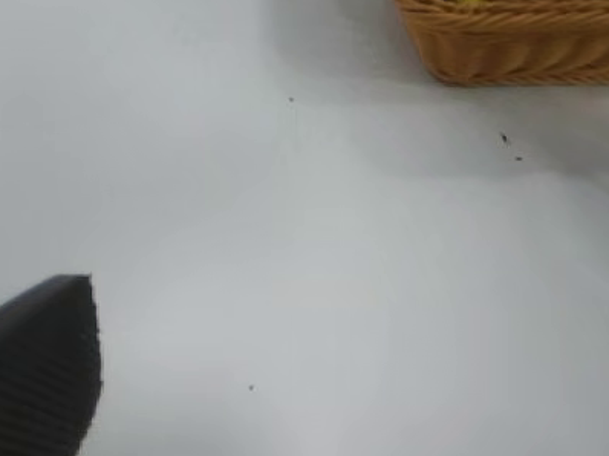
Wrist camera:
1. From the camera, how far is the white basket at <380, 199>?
I can't tell, because I don't see any white basket.
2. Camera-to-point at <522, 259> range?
33.6 centimeters
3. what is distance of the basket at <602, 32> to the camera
32.7 centimeters
